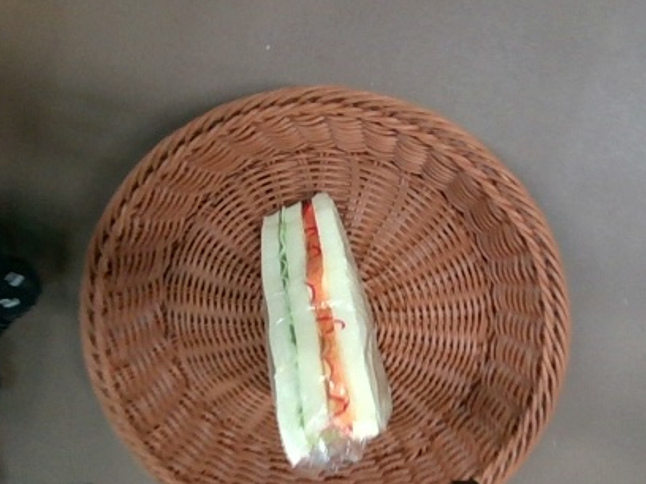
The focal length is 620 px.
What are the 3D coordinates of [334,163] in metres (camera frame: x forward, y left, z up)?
(0.389, -0.008, 0.049)

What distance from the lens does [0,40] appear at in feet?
1.316

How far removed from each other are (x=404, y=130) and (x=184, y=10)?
16.2 cm

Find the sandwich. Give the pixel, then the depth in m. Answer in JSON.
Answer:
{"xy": [323, 336], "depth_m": 0.322}

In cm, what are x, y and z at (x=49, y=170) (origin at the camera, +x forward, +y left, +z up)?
(41.6, 18.0, 4.7)

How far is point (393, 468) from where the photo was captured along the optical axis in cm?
41.6

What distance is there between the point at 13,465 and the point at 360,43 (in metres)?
0.395

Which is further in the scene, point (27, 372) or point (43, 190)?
point (27, 372)

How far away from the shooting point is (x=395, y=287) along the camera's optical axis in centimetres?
39.3

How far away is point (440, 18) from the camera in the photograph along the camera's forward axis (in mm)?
373

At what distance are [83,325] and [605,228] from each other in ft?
1.097

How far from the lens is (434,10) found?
0.373 m

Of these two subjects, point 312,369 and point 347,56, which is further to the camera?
point 347,56

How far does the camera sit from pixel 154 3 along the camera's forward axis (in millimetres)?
388

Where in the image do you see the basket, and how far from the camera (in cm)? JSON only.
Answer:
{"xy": [467, 274], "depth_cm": 39.4}

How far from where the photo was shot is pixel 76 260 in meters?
0.428

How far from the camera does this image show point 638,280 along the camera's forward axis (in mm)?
395

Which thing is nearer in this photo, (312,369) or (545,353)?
(312,369)

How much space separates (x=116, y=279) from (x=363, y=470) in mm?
209
